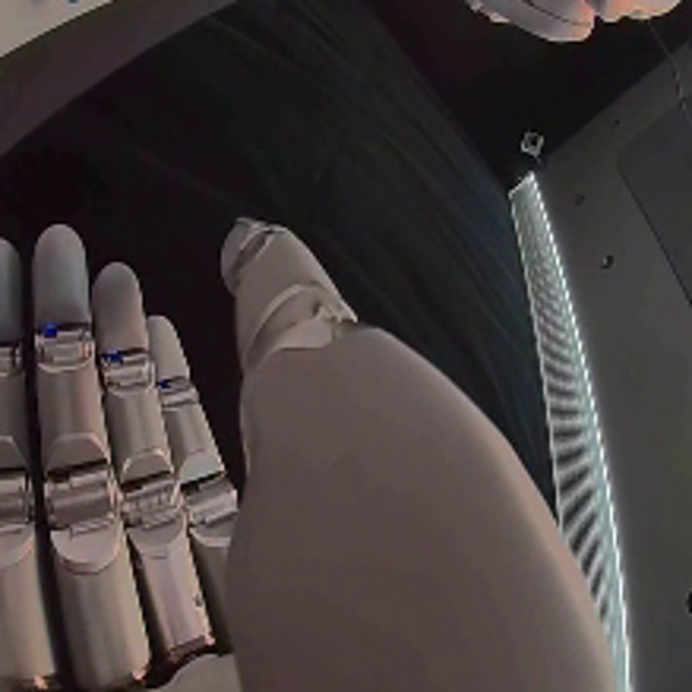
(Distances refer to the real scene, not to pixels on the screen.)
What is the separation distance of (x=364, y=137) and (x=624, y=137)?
179.6 centimetres

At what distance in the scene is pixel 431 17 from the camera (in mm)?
2331

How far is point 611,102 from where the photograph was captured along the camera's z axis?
2.382 metres

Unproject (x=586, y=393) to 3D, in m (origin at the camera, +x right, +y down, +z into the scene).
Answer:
(1.019, 0.141, 1.659)

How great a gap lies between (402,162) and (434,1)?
1.364 metres

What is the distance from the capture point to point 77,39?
0.241 m

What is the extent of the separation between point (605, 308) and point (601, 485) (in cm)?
71.8

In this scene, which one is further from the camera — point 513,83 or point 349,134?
point 513,83

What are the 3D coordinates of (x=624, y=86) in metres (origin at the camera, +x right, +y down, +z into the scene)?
(1.811, -1.358, 2.306)

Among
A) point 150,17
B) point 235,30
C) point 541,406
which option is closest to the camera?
point 150,17

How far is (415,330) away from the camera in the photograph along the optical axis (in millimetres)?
1118

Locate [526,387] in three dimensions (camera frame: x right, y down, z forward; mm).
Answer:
(720, 120, 1627)

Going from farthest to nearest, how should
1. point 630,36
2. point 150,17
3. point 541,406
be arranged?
point 630,36, point 541,406, point 150,17

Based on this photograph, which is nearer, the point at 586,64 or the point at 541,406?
the point at 541,406

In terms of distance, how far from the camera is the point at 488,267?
1813 millimetres

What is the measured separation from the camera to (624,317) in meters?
1.669

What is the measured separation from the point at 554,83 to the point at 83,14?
291.6cm

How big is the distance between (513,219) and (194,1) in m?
2.577

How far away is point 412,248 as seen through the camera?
1302 millimetres

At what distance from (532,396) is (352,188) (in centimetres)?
101.0

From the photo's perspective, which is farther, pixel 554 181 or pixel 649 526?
pixel 554 181

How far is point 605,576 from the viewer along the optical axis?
1185 millimetres

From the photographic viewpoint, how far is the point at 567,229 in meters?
2.245
